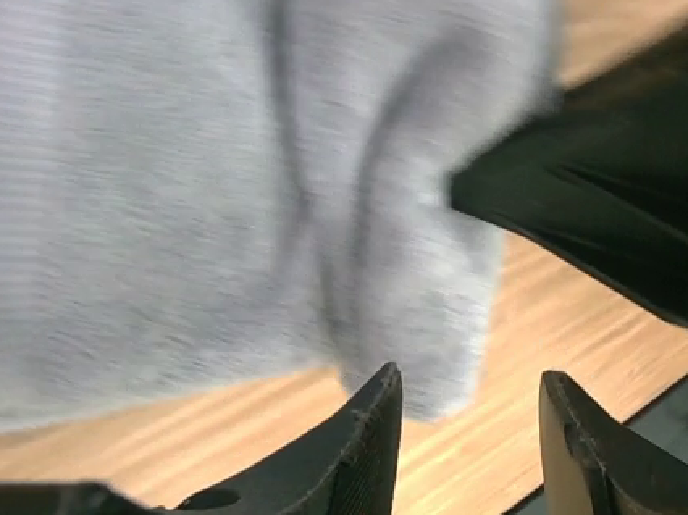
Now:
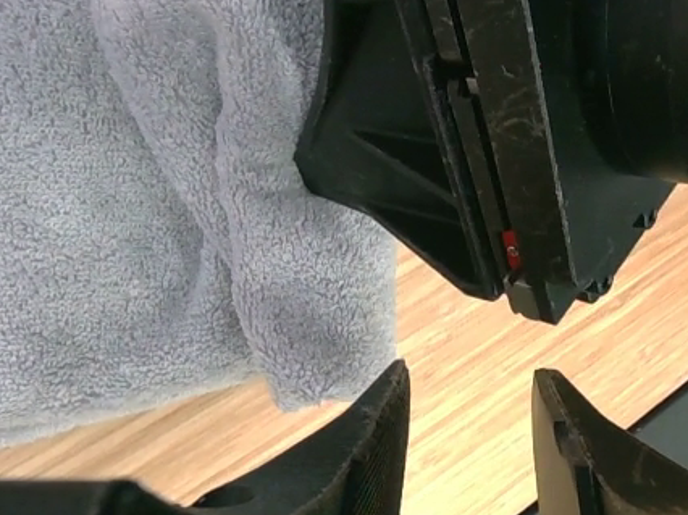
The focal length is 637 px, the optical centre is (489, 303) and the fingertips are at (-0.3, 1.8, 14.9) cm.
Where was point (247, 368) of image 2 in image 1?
[325, 367]
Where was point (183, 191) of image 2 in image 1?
[317, 181]
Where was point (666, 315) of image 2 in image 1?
[654, 341]
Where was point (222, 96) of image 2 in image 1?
[426, 107]
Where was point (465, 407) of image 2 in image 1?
[501, 406]
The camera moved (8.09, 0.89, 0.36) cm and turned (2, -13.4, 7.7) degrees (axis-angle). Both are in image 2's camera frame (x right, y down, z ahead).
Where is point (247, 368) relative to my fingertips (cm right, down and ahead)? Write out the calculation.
Match in image 1: (325, 367)
Lens distortion: small
With the camera's turn undone = (325, 367) rotated by (-2, 13.4, -7.7) degrees = (488, 398)
Parallax in x = 488 - 247 = 241 px
Pixels from centre = 488 - 489 = -1 px
Depth = (focal length * move right - pixels from centre * move ahead) / parallax = (637 * 8.09 - (-1) * 0.36) / 241 = (5153.33 - (-0.36)) / 241 = 5153.69 / 241 = 21.4 cm
Right of the camera = (x - centre x) * depth / focal length = (247 - 489) * 21.4 / 637 = -8.1 cm
Down from the camera = (y - centre y) * depth / focal length = (368 - 303) * 21.4 / 637 = 2.2 cm
From the fingertips = (right, down, depth) - fingertips = (-8.1, 2.2, 21.4) - (-0.3, 1.8, 14.9) = (-7.8, 0.4, 6.5) cm
Between the fingers? no
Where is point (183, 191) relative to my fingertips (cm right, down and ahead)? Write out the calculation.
Match in image 1: (317, 181)
Lens distortion: small
With the camera's turn undone = (317, 181) rotated by (-2, 13.4, -7.7) degrees = (458, 221)
Parallax in x = 458 - 183 = 275 px
Pixels from centre = 458 - 489 = -31 px
Depth = (focal length * move right - pixels from centre * move ahead) / parallax = (637 * 8.09 - (-31) * 0.36) / 275 = (5153.33 - (-11.16)) / 275 = 5164.49 / 275 = 18.8 cm
Right of the camera = (x - centre x) * depth / focal length = (183 - 489) * 18.8 / 637 = -9.0 cm
Down from the camera = (y - centre y) * depth / focal length = (191 - 303) * 18.8 / 637 = -3.3 cm
From the fingertips = (right, down, depth) - fingertips = (-9.0, -3.3, 18.8) - (-0.3, 1.8, 14.9) = (-8.7, -5.1, 3.9) cm
Between the fingers? no
